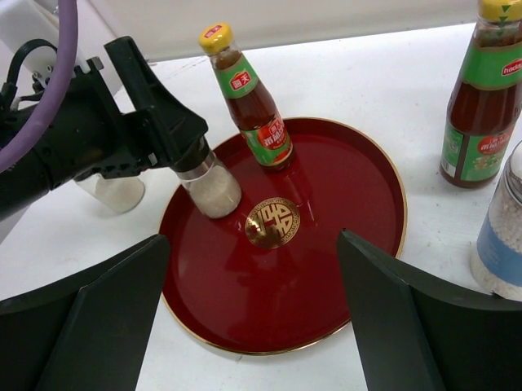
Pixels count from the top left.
hmm, the silver-lidded jar at (x=213, y=189)... left of my hand or right?
Measured against the claw, the silver-lidded jar at (x=213, y=189) lies left.

my fingertips and the red tray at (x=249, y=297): how far apart? (Unit: centimetres)
The separation between the fingertips and the red tray measures 22 cm.

the depth at the sauce bottle at (x=253, y=109)? (Unit: centimetres)
The camera depth at the sauce bottle at (x=253, y=109) is 35 cm.

Please tell me the depth of the silver-lidded jar at (x=213, y=189) as seen from the camera. (Unit: centimetres)
The camera depth at the silver-lidded jar at (x=213, y=189) is 38 cm.

